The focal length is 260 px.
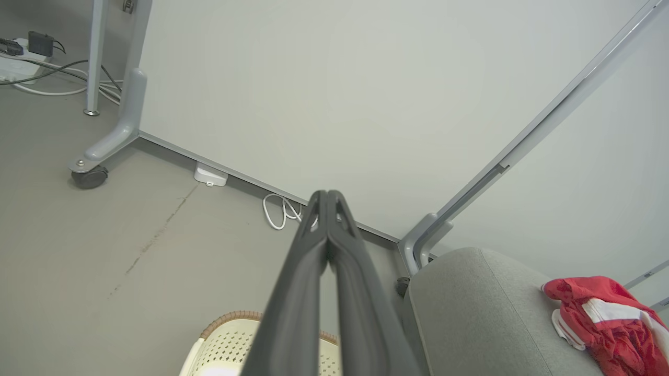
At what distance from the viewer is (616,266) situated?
1.091 meters

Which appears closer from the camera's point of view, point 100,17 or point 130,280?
point 130,280

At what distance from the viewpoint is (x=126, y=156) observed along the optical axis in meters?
0.701

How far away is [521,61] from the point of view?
0.623 meters

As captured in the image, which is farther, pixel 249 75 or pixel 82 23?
pixel 82 23

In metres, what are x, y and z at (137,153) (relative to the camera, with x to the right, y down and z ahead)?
(-0.574, -0.077, 0.728)

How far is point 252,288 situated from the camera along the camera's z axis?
61.2cm

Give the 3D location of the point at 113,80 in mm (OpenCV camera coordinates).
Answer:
(-836, -377, 931)

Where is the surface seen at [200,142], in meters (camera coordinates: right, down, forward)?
(-0.379, -0.108, 0.721)

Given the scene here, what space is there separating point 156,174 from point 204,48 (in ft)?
1.231

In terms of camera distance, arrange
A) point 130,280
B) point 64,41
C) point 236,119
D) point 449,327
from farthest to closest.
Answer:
point 64,41 → point 236,119 → point 449,327 → point 130,280

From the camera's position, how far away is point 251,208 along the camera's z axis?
80.4cm

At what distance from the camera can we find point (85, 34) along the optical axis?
1.053m

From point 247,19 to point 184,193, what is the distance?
1.586 ft

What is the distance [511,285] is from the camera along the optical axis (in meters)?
0.536

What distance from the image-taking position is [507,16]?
1.861ft

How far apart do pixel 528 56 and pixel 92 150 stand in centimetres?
106.9

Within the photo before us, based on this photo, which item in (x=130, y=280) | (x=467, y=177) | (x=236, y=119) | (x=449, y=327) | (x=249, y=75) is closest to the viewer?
(x=130, y=280)

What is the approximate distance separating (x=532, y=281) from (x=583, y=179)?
51.1 centimetres

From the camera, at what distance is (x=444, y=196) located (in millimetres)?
860

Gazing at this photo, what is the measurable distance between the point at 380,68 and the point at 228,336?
64.4 cm

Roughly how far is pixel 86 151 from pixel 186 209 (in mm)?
253

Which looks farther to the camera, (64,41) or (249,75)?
(64,41)
